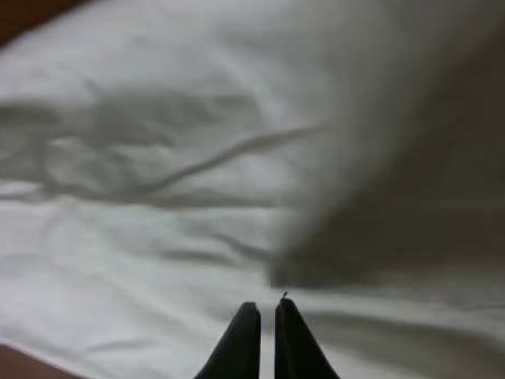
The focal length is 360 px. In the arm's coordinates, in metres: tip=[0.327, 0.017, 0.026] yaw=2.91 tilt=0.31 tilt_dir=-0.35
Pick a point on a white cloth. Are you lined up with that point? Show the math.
White cloth: at (149, 145)
Spot straight below the gripper: (299, 256)
Gap right in the image: about -0.059 m
Gap up in the image: about 0.035 m
Image right, in the arm's axes = (cos(yaw), sin(yaw)) = (cos(2.91), sin(2.91)) = (-0.973, 0.230)
Image up, in the arm's axes = (-sin(yaw), cos(yaw)) = (-0.230, -0.973)
Move = gap right * image right + gap up * image up = -0.059 * (-0.973, 0.230) + 0.035 * (-0.230, -0.973) = (0.049, -0.048) m
Goal = tip + move = (0.327, 0.017) + (0.049, -0.048) = (0.376, -0.031) m
Distance to move = sqrt(0.049^2 + (-0.048)^2) = 0.069 m
Lined up (within 0.02 m)? 0.069 >= 0.02, so no
